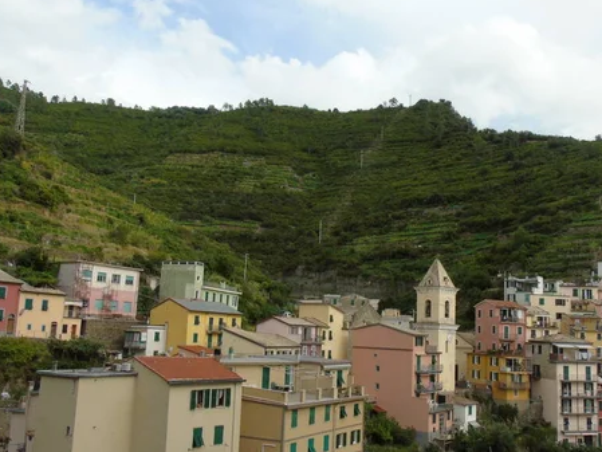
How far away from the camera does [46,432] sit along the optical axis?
22703 millimetres

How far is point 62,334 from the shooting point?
41359 mm

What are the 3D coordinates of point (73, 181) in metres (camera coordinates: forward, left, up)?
(73.50, 24.76, 4.78)

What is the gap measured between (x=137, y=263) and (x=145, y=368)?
32585 millimetres

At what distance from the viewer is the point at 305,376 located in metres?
33.3

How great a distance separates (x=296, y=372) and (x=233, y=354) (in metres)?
5.13

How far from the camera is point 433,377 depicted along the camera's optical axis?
146 ft

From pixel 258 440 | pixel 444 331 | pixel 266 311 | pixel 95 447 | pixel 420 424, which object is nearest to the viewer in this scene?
pixel 95 447

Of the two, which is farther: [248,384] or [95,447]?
[248,384]

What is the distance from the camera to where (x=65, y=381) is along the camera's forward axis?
22548mm

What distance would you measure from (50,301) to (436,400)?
83.9 ft

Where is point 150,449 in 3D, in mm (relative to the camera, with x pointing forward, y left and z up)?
(23401, 5282, -7897)

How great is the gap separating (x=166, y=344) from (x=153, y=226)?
93.9 feet

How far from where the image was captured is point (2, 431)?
102 feet

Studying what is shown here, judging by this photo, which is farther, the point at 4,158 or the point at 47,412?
the point at 4,158

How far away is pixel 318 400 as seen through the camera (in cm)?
2943

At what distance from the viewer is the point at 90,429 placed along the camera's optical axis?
22.7 meters

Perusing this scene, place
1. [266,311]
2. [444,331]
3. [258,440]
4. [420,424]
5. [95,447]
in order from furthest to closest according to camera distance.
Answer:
[266,311] > [444,331] > [420,424] > [258,440] > [95,447]

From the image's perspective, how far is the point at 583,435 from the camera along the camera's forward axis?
156 ft

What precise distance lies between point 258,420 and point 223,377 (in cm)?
348

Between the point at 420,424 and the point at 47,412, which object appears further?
the point at 420,424

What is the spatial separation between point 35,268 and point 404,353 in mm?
26187

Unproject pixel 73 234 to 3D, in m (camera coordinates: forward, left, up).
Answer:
(57.39, 19.38, -0.72)
